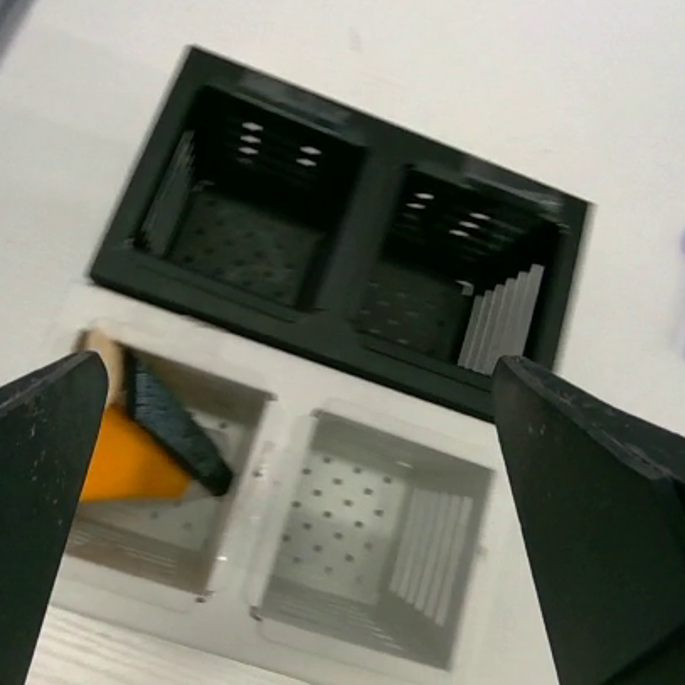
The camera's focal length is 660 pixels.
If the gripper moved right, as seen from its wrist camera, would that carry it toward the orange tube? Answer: no
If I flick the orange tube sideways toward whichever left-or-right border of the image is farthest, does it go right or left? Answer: right
